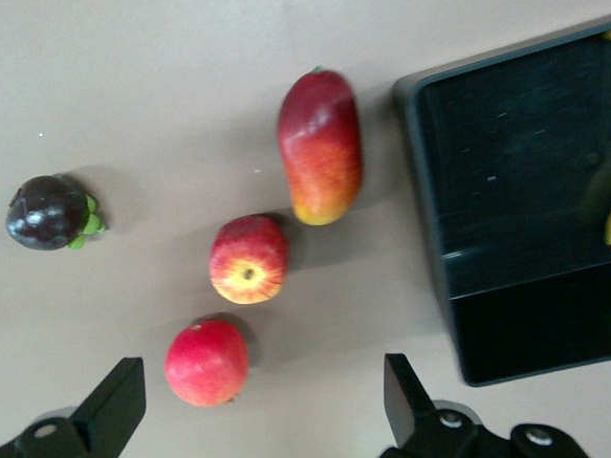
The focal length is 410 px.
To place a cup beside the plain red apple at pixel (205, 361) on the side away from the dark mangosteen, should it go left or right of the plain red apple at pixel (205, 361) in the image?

Right.

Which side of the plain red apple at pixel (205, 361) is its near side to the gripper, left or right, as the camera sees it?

Right.

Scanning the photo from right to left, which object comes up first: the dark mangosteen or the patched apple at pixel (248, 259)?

The patched apple.

